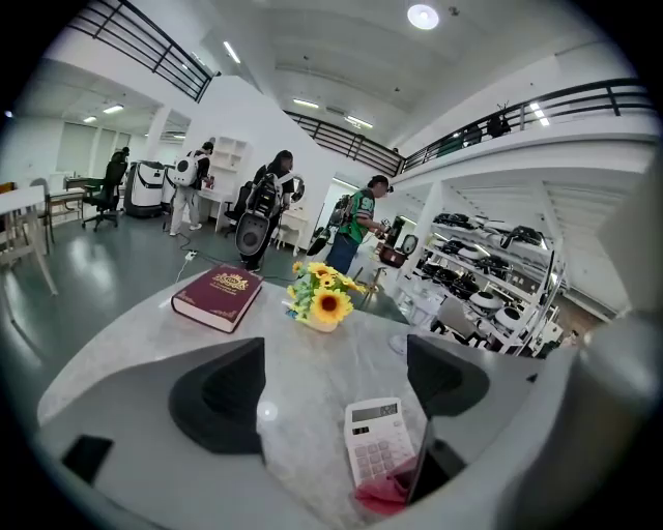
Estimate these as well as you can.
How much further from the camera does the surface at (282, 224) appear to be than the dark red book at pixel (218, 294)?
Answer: approximately 2.68 m
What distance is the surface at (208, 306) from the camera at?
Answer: approximately 0.28 m
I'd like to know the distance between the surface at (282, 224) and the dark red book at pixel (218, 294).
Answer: approximately 2.92 m
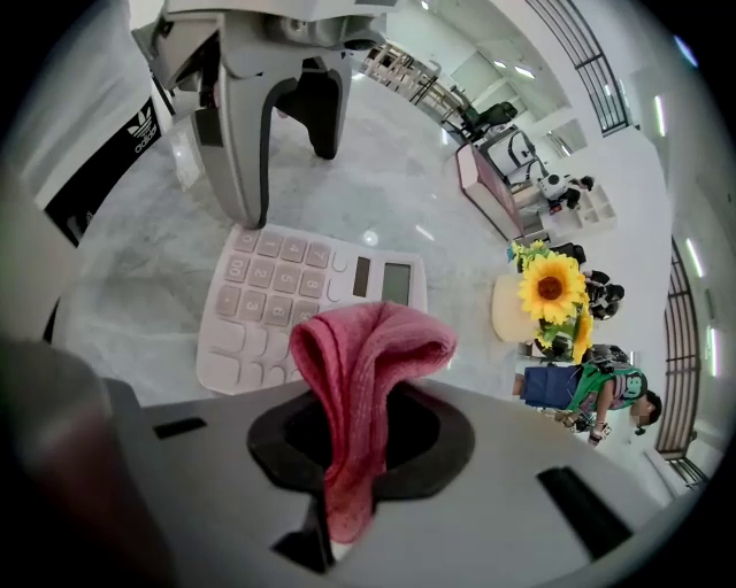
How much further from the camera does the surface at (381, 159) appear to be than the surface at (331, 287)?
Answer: approximately 0.09 m
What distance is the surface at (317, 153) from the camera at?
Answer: approximately 0.16 m
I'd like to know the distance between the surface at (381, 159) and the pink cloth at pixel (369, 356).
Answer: approximately 0.24 m
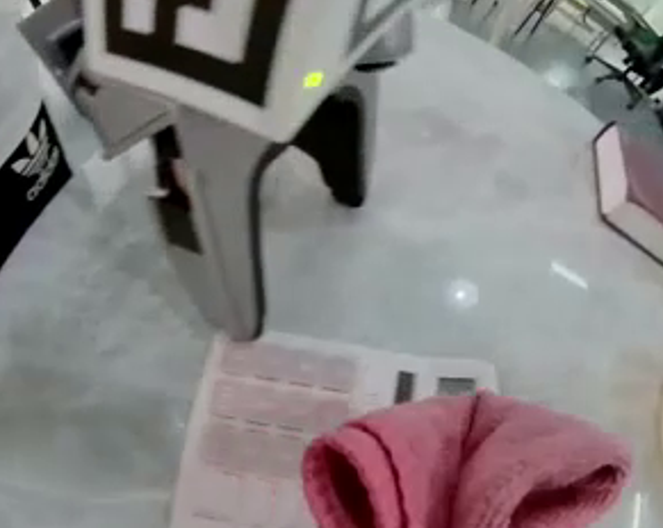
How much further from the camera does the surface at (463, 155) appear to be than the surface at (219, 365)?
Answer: approximately 0.13 m
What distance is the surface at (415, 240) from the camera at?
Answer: approximately 0.25 m
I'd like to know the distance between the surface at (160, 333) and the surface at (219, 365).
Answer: approximately 0.04 m
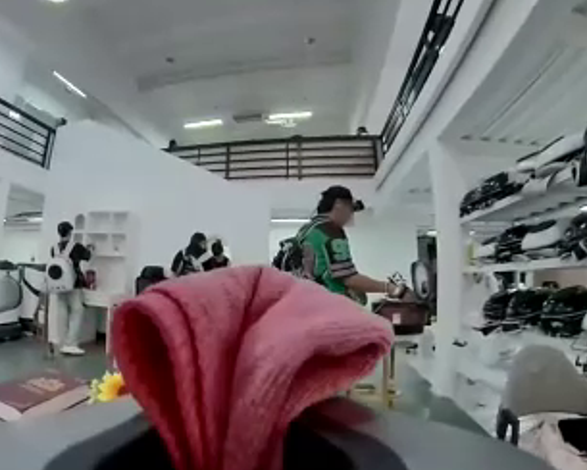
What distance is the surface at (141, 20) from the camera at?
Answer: approximately 4.06 m
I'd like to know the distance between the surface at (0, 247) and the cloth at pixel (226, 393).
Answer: approximately 5.01 m
